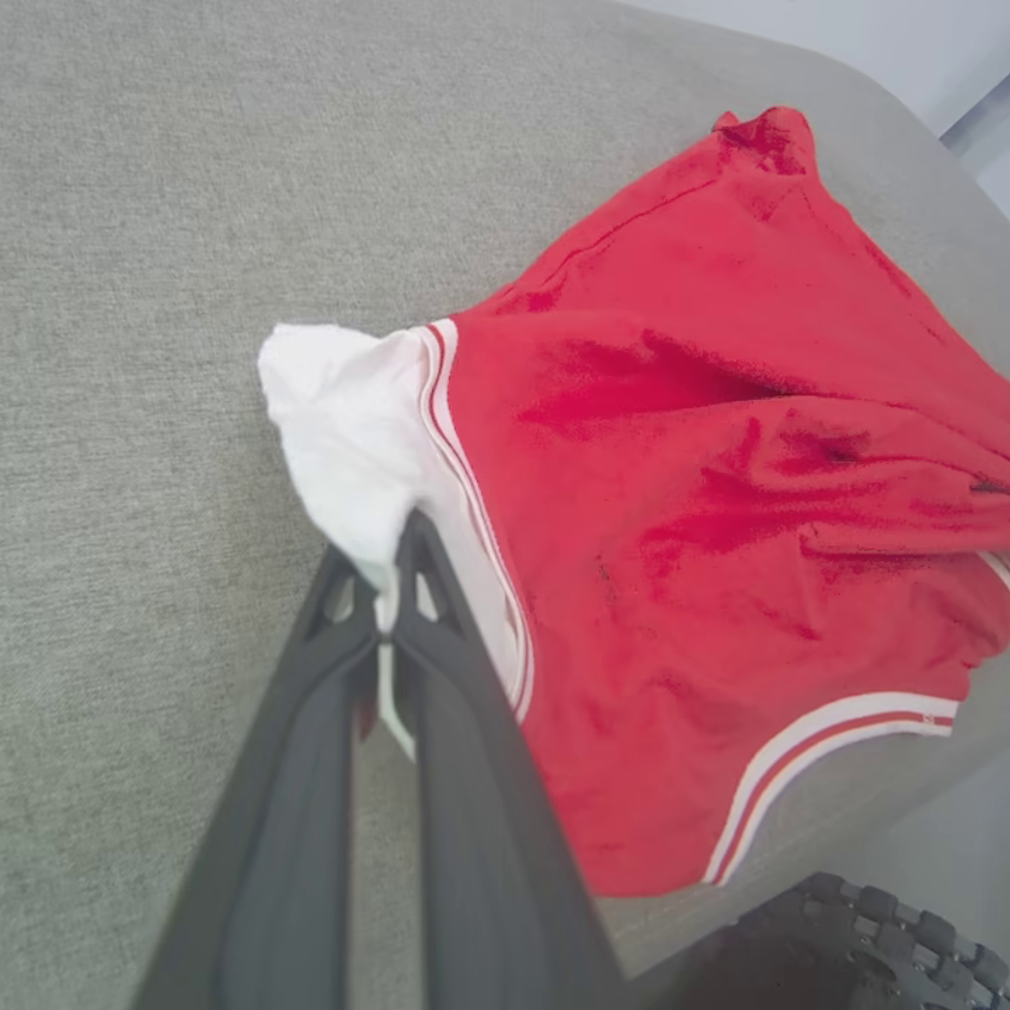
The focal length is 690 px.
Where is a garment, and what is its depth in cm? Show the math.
Pixel: (734, 474)
Edges: (560, 238), (901, 731)
Apparent size = √((901 − 560)² + (731 − 238)²) = 599 px
Real size ≈ 23.2 cm
Depth = focal length × real size ÷ apparent size = 690 × 23.2 ÷ 599 = 26.7 cm
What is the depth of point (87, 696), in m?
0.167
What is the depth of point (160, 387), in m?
0.203
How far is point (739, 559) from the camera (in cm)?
24.8
